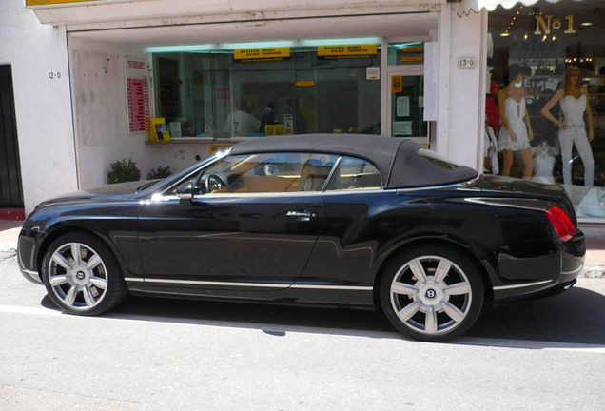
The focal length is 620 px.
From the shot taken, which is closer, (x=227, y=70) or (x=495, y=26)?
(x=495, y=26)

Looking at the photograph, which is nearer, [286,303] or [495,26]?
[286,303]

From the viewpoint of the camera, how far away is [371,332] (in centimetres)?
523

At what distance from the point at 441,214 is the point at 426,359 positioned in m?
1.09

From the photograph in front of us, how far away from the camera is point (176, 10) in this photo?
9016 mm

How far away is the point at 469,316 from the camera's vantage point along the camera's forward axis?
4.79 metres

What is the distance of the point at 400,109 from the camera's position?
1123cm

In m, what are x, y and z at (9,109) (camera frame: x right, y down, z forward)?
(-5.06, -1.65, 10.73)

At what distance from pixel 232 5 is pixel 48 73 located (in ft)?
11.0

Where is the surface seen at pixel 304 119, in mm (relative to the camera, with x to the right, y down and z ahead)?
(45, -1643, 11844)

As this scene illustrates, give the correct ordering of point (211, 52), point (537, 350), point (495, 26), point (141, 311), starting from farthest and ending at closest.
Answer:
point (211, 52), point (495, 26), point (141, 311), point (537, 350)

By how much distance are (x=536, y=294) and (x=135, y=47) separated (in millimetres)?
9342

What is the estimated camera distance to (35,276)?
5773mm

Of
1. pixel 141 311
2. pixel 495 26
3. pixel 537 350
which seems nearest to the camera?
pixel 537 350

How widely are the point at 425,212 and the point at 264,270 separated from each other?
4.59 feet

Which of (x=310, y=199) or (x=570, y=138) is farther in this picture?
(x=570, y=138)

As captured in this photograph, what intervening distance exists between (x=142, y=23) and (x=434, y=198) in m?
6.30

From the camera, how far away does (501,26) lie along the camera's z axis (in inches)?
342

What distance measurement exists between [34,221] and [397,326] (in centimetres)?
343

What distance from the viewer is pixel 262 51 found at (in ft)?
38.5

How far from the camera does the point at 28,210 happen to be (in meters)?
10.4

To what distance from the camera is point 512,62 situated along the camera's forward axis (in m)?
8.97

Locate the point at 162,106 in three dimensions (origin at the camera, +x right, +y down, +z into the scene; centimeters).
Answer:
(-283, -200, 1252)
